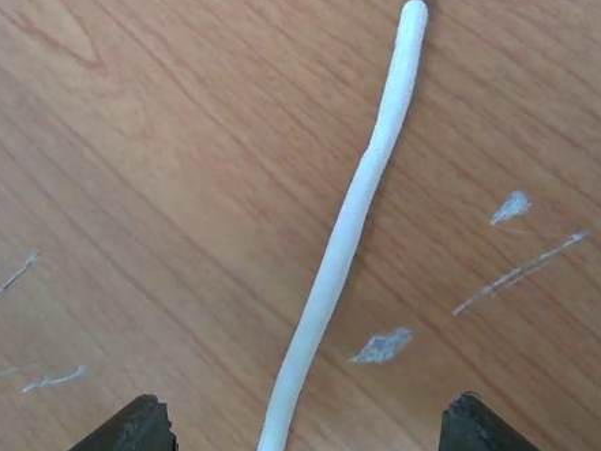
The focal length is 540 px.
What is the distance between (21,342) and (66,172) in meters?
0.047

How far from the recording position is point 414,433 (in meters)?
0.110

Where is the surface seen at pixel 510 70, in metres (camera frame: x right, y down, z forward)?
(0.042, -0.031, 0.108)

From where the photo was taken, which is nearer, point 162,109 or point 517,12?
point 517,12

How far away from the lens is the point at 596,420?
0.101 meters

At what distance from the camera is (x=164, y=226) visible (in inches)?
5.06

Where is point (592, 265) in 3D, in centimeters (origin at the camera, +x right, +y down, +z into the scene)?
(5.6, 0.8, 10.2)

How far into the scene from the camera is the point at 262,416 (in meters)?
0.120

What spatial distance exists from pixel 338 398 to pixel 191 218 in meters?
0.053

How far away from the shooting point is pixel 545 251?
104mm

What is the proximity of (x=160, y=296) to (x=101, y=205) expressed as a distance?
2.8 centimetres

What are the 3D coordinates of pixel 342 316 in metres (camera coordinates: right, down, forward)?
(0.009, 0.020, 0.116)

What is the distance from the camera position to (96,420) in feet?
0.433

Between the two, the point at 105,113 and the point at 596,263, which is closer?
the point at 596,263

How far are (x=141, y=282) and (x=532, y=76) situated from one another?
9.8 cm

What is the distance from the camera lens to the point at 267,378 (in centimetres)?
12.0

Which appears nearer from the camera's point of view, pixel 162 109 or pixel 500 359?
pixel 500 359

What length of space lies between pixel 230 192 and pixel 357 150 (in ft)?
0.101

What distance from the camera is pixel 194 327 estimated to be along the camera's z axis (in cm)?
12.5

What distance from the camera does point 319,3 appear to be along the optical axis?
120 mm

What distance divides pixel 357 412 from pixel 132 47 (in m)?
0.102
